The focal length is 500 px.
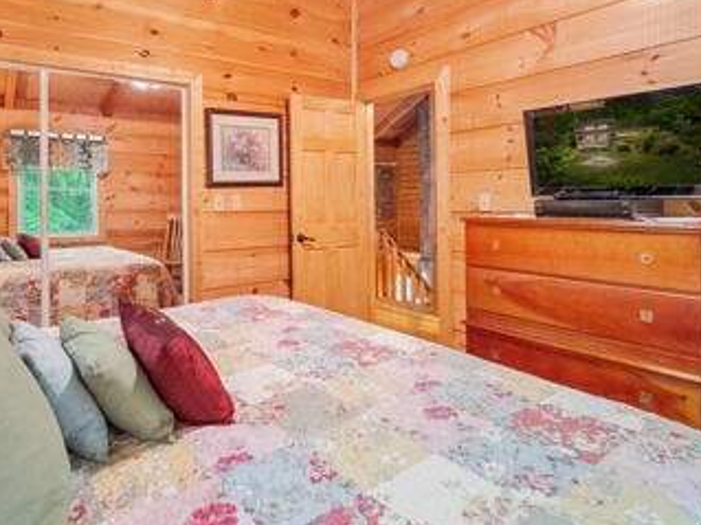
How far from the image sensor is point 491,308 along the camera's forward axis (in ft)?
9.07

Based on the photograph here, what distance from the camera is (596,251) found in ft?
7.81

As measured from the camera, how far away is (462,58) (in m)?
3.33

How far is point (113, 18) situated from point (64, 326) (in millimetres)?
2333

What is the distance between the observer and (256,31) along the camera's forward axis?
133 inches

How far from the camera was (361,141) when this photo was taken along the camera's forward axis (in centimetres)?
404

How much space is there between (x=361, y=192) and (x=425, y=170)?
9.87 ft

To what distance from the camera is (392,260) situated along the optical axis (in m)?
5.18

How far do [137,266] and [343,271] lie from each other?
163 cm

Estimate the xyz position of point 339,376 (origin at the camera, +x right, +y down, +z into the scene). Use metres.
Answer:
(-0.05, 0.32, 1.53)

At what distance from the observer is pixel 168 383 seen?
114 centimetres

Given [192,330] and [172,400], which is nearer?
[172,400]

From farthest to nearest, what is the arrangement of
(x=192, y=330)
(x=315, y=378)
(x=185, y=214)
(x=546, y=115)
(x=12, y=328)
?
(x=185, y=214) > (x=546, y=115) > (x=192, y=330) > (x=315, y=378) > (x=12, y=328)

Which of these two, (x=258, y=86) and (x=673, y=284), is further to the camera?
(x=258, y=86)

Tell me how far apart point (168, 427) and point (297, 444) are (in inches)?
11.7

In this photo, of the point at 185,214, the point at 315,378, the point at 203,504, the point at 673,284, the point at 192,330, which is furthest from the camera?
the point at 185,214

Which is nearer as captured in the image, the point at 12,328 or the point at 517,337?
the point at 12,328

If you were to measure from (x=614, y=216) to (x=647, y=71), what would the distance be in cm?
86

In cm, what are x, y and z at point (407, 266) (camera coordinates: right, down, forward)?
(49, 1, 510)

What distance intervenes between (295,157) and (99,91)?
143 centimetres

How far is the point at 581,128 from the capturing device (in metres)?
2.59

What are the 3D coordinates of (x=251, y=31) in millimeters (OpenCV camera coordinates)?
(-724, -1664, 3346)

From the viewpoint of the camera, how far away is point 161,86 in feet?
9.83
